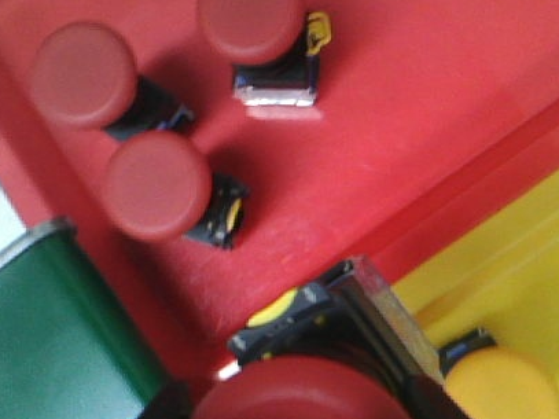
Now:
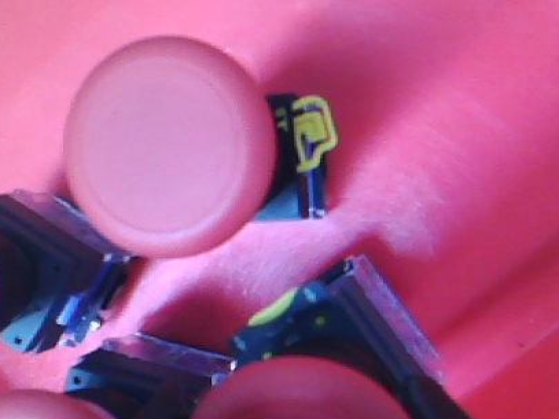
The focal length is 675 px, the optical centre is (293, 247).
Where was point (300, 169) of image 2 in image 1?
[307, 54]
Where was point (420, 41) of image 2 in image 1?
[382, 5]
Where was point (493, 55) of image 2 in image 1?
[423, 16]
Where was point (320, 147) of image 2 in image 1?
[320, 42]
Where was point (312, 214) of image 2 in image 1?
[311, 87]
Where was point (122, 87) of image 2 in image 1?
out of view
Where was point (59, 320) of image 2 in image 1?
hidden
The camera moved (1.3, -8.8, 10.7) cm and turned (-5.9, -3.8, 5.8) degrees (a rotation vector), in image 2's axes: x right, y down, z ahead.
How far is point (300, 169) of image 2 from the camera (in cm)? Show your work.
Same point in image 1: (307, 54)
Lens distortion: small
With the camera's turn undone = (307, 54) rotated by (5.9, 3.8, -5.8) degrees = (329, -27)
Parallax in y = -27 - 169 = -196 px
Pixels from centre = -27 - 247 = -274 px
Depth = (focal length × move down - pixels from centre × move ahead) / parallax = (675 × (-8.8) - (-274) × 10.7) / (-196) = (-5940 - (-2931.8)) / (-196) = -3008.2 / (-196) = 15.3 cm
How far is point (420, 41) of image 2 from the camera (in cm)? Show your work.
Same point in image 1: (382, 5)
Lens distortion: small
With the camera's turn undone = (382, 5) rotated by (5.9, 3.8, -5.8) degrees = (403, -90)
Parallax in y = -90 - 41 = -131 px
Pixels from centre = -90 - 247 = -337 px
Depth = (focal length × move down - pixels from centre × move ahead) / parallax = (675 × (-8.8) - (-337) × 10.7) / (-131) = (-5940 - (-3605.9)) / (-131) = -2334.1 / (-131) = 17.8 cm
